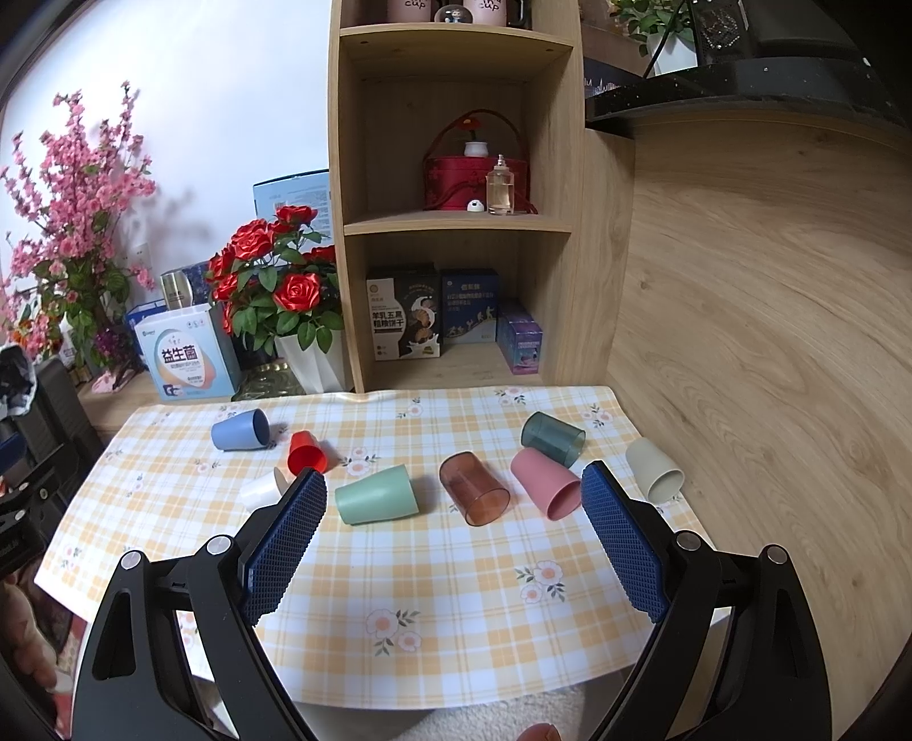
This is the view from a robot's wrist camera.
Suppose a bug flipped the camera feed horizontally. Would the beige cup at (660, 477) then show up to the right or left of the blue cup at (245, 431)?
Left.
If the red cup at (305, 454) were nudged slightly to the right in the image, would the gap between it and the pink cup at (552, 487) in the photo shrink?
Yes.
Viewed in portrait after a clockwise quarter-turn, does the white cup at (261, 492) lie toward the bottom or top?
Top.
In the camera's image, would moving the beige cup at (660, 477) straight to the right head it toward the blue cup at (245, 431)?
No.
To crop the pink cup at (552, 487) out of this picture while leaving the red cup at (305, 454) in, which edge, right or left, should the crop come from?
Right.
